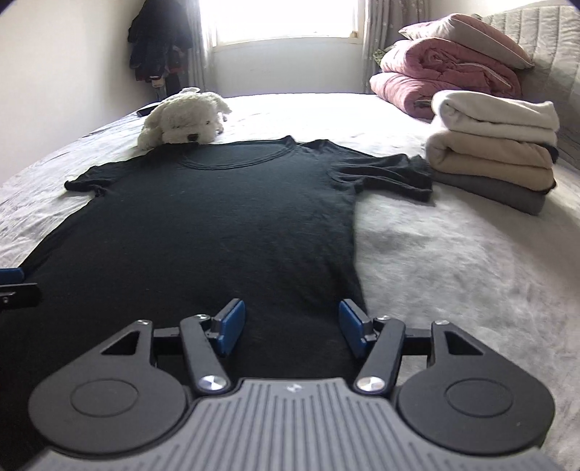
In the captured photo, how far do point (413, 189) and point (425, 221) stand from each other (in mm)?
56

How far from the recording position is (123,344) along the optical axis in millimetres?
71

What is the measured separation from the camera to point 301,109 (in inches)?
31.12

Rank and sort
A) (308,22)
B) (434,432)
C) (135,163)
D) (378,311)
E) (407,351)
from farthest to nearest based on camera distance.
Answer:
(308,22) → (135,163) → (378,311) → (407,351) → (434,432)

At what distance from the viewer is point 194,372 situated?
61 millimetres

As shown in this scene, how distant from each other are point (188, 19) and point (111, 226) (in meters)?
2.628

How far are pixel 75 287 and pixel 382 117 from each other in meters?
0.784

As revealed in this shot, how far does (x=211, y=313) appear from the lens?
0.504ft

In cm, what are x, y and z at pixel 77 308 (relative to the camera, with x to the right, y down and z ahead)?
(-16.0, 5.1, 15.0)

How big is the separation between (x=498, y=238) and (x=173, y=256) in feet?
0.962

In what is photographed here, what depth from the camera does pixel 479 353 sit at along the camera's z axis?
6.2cm

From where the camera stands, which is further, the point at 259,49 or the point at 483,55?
the point at 259,49

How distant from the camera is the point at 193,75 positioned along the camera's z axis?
2.084m

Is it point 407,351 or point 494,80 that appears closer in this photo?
point 407,351

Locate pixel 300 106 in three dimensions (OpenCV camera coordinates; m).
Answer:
(0.031, -0.468, 0.863)

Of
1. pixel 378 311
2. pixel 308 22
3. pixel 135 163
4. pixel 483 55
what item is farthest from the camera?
pixel 308 22

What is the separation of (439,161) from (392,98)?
0.756 meters

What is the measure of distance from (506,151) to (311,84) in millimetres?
2329

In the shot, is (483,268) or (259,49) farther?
(259,49)

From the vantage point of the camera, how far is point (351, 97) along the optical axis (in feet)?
3.682

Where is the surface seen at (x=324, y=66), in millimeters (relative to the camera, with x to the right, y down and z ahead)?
(293, -1561, 2053)

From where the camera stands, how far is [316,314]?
5.93 inches

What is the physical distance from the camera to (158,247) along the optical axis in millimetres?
210
